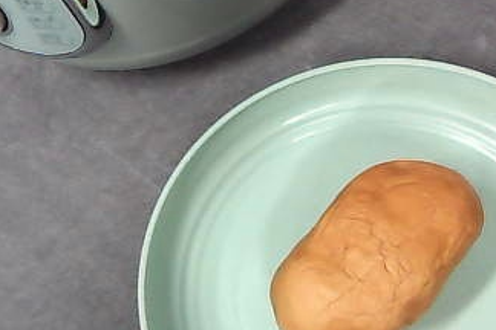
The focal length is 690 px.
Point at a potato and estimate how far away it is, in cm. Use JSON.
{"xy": [375, 260], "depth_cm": 25.4}
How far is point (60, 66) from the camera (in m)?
0.402
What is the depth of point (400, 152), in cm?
31.5
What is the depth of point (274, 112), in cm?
32.8
